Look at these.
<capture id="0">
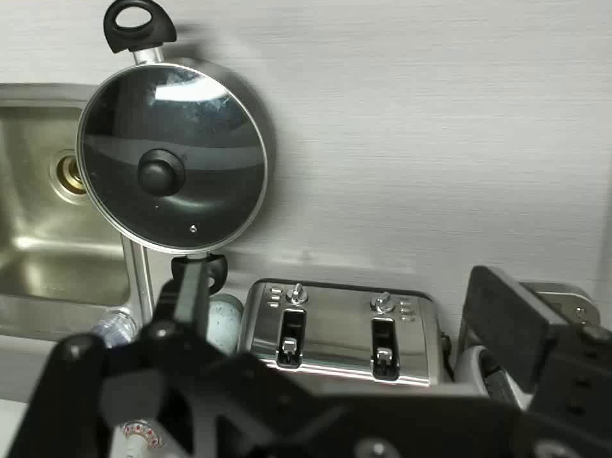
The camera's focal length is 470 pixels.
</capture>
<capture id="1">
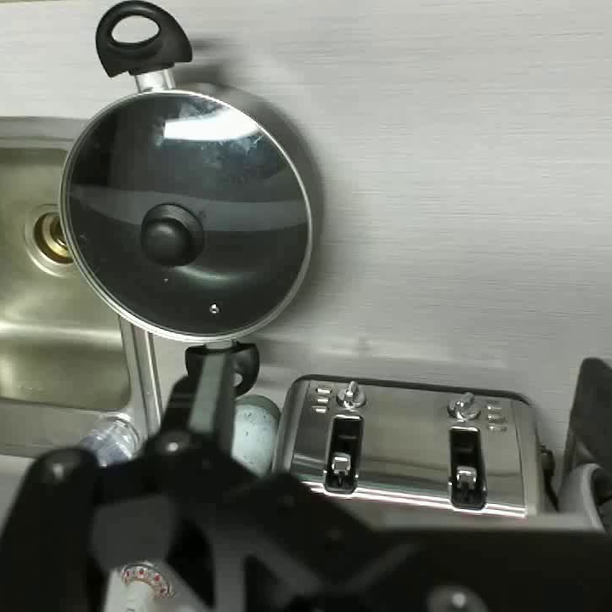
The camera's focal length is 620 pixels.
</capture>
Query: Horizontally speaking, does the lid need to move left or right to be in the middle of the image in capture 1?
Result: Right
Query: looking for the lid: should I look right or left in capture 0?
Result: Left
